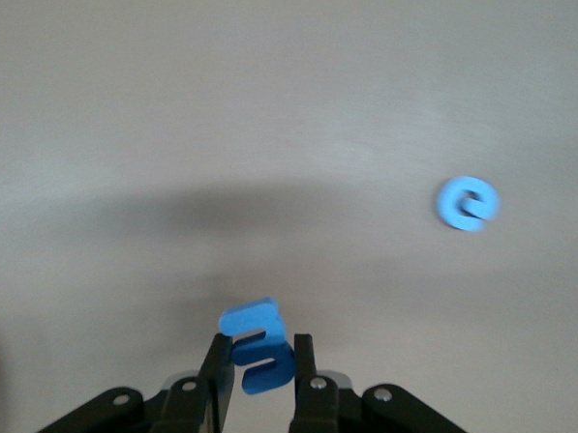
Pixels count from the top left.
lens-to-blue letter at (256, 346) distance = 5.9 inches
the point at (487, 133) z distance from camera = 8.8 inches
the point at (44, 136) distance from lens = 9.3 inches
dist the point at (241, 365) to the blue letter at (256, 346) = 0.4 inches
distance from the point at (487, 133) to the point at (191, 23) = 7.5 inches
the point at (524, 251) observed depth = 9.0 inches
